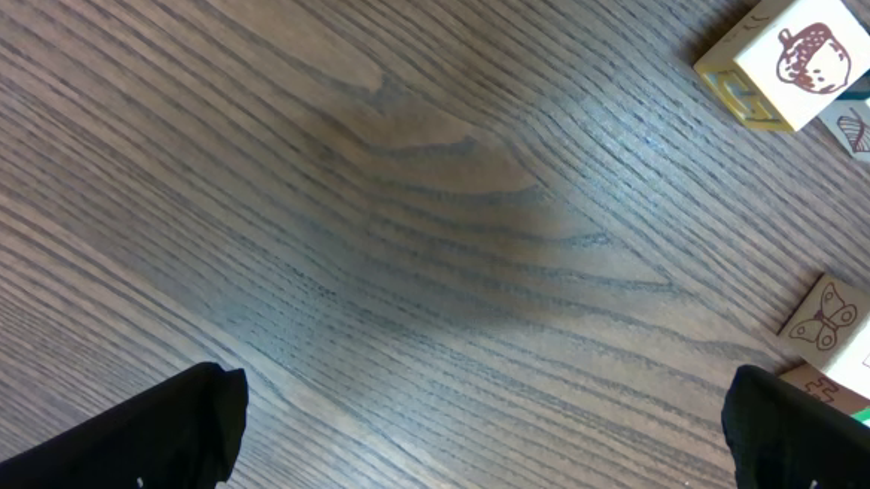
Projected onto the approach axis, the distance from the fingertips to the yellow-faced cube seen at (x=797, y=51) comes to 3.0 inches.
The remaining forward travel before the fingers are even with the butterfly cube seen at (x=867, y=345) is 2.1 inches.
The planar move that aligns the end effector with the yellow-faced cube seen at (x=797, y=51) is 3.8 inches to the right and 2.2 inches up.
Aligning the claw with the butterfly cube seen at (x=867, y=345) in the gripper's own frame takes 5.3 inches to the right and 1.3 inches down.
